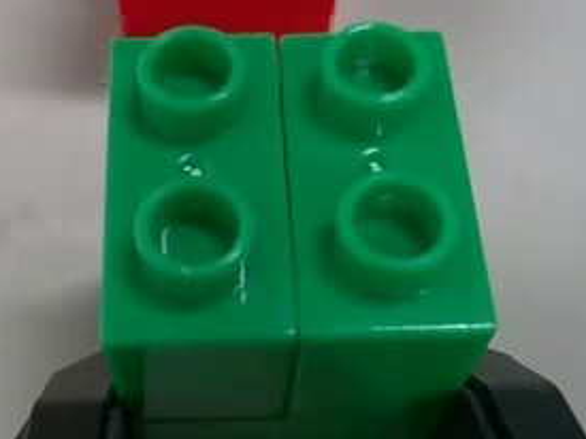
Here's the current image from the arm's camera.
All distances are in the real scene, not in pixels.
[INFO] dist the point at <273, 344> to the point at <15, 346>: 2 in.
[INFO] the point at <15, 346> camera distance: 4 in.
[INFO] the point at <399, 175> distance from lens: 3 in.
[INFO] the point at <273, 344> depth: 3 in.
